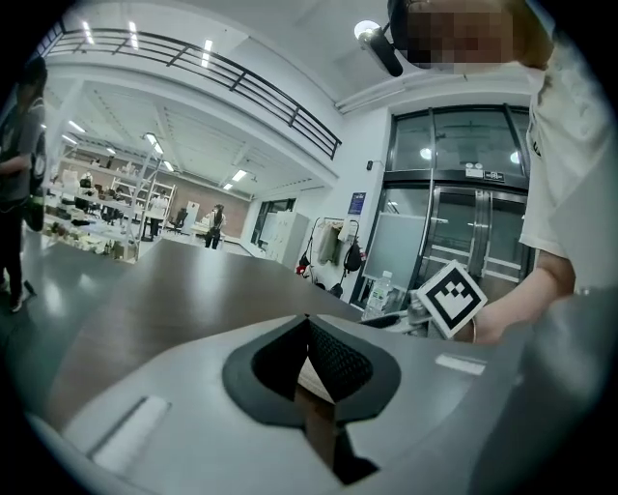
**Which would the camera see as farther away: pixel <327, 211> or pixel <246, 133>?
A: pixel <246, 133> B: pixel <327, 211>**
B

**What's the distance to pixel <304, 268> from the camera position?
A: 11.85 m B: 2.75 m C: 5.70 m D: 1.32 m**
B

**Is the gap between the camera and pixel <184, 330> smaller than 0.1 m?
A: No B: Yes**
A

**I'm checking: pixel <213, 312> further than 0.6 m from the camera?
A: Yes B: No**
B

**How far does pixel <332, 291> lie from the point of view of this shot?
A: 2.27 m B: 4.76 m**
A

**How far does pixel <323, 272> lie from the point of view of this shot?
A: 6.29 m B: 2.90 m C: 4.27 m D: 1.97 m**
B

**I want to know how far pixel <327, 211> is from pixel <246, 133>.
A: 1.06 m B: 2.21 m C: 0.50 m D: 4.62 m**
B

